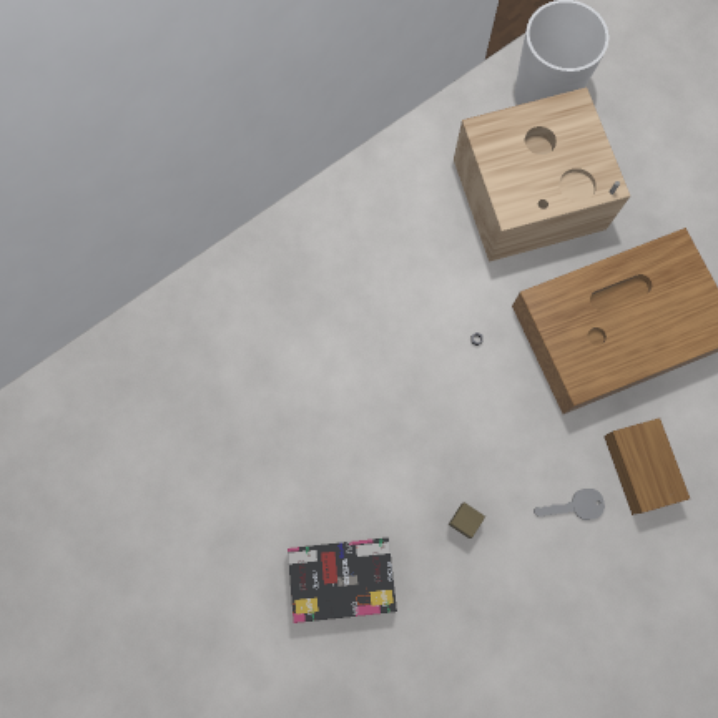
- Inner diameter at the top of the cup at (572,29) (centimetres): 6.3
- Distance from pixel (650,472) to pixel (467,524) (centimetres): 15.2
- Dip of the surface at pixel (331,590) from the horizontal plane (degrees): 0
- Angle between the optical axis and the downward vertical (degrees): 16
